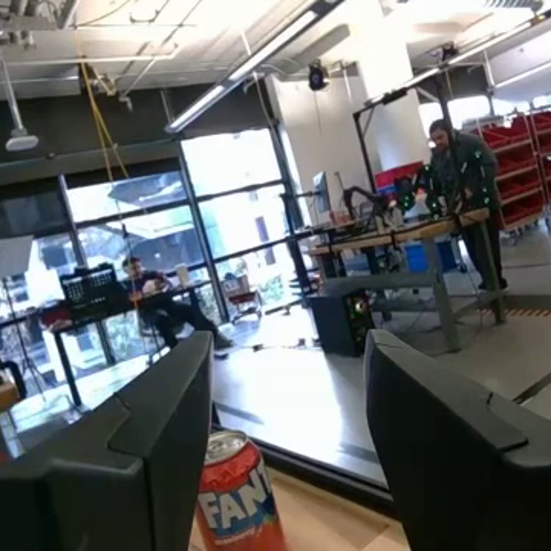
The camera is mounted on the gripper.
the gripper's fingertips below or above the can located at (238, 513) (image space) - Above
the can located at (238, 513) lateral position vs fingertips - Left by 2.0 cm
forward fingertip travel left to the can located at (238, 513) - 18.1 cm
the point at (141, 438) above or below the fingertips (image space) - Below
